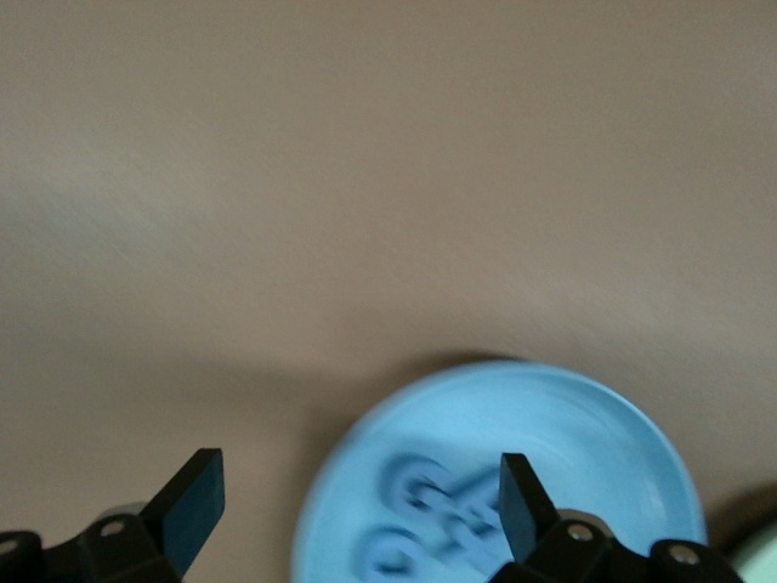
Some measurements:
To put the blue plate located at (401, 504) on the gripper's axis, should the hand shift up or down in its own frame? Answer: Go down.
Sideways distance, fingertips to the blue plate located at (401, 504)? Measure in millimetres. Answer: It comes to 15 mm right.
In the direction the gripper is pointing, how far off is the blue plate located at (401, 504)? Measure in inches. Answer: 2.5 in forward.
